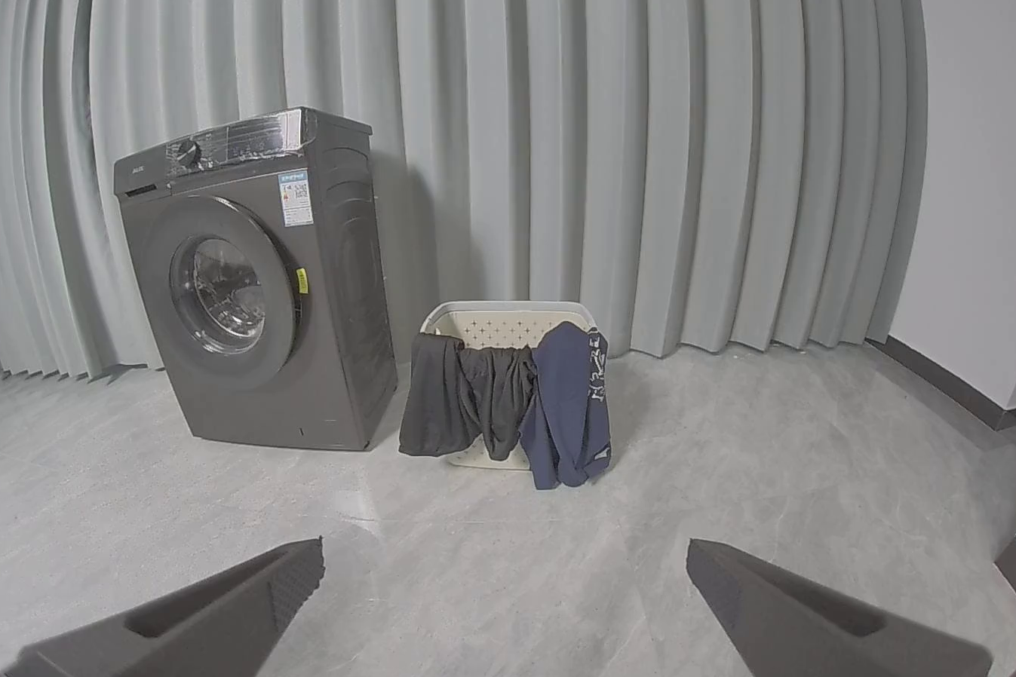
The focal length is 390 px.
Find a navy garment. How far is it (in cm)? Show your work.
Pixel: (567, 400)
Edges: (531, 406), (606, 403)
Size in the image = √((606 − 531)² + (406 − 403)²) = 75 px
True size ≈ 15.9 cm
Depth = focal length × true size ÷ size in the image = 390 × 15.9 ÷ 75 = 82.7 cm
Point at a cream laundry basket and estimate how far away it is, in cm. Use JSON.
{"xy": [510, 323], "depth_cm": 102.7}
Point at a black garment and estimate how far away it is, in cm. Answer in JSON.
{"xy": [456, 395], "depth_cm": 79.7}
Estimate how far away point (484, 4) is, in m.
0.973
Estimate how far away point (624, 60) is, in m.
1.015
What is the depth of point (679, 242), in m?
1.244
